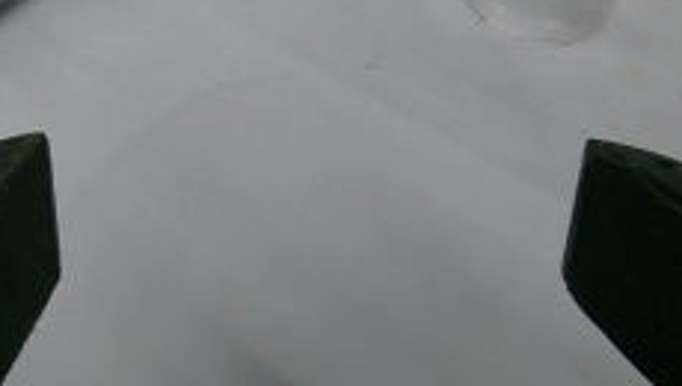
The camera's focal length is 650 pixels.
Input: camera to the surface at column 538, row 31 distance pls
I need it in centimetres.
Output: 22 centimetres
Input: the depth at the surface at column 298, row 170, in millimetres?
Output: 181 millimetres
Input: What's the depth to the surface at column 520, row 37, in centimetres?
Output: 22 centimetres
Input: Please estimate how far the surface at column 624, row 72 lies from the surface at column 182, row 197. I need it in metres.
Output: 0.14 metres
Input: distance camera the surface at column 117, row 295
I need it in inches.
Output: 6 inches
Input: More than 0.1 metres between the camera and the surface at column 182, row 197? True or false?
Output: True
